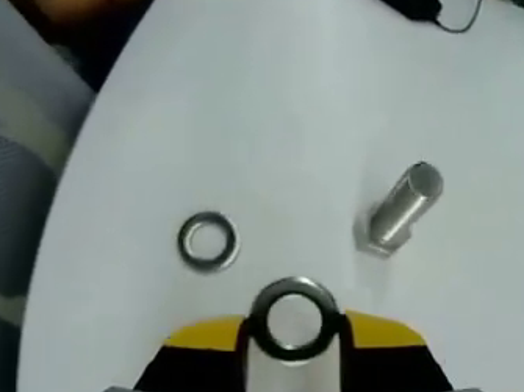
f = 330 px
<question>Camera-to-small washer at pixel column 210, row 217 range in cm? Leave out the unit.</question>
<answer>19.0</answer>
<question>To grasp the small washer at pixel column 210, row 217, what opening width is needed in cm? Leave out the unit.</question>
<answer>3.5</answer>
